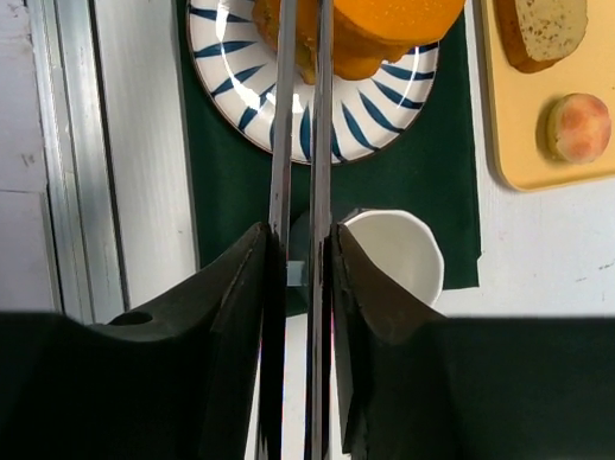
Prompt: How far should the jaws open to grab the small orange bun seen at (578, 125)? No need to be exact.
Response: 6 centimeters.

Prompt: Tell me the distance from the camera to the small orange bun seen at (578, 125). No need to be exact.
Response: 42 centimeters.

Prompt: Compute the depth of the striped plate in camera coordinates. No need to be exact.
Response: 38 centimeters.

